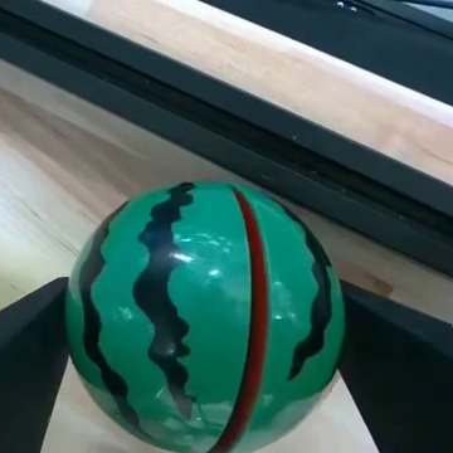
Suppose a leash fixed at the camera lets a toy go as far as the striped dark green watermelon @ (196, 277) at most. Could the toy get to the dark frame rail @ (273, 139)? no
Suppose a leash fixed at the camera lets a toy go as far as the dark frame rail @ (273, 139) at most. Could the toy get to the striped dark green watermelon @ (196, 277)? yes
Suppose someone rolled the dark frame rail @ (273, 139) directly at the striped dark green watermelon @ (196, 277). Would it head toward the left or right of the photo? left
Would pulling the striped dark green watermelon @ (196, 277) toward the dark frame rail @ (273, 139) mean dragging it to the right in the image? yes
